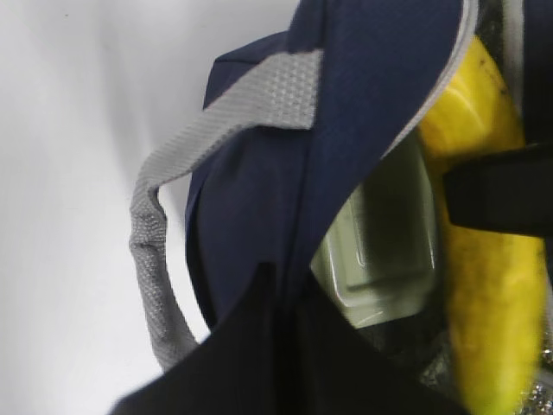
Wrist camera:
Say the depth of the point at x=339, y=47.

Depth: 103 millimetres.

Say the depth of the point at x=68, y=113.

Depth: 293 millimetres.

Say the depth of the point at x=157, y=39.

Depth: 302 millimetres.

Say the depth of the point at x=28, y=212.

Depth: 291 millimetres.

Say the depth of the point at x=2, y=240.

Depth: 288 millimetres.

